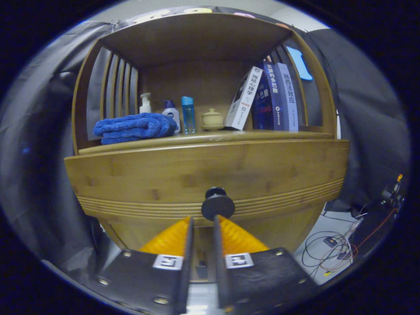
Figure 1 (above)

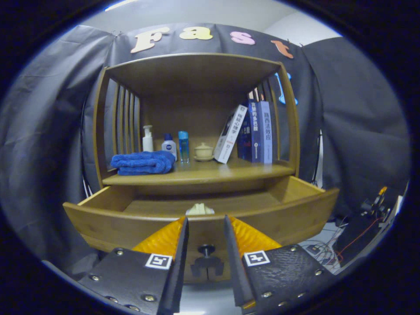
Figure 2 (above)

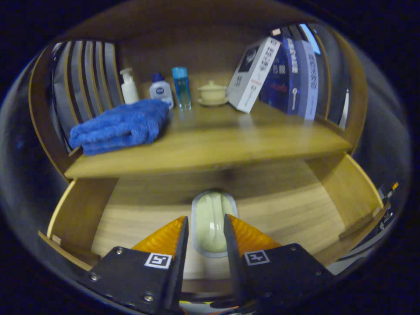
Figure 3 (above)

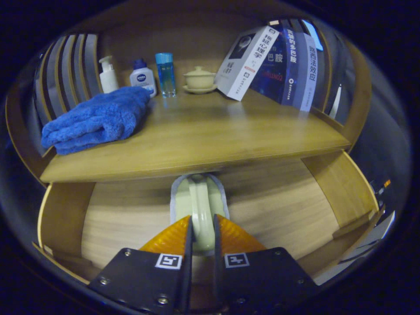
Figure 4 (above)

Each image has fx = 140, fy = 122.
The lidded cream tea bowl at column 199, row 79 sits 28 cm from the camera.
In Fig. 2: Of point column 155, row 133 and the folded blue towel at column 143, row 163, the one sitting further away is point column 155, row 133.
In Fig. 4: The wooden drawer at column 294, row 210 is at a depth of 20 cm.
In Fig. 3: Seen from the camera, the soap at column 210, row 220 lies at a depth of 19 cm.
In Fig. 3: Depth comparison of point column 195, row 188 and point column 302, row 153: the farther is point column 195, row 188.
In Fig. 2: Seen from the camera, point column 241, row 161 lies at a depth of 56 cm.
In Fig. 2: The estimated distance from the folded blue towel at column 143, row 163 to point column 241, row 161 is 37 cm.
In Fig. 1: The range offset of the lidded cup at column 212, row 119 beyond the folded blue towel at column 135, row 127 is 19 cm.
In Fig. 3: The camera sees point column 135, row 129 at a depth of 18 cm.
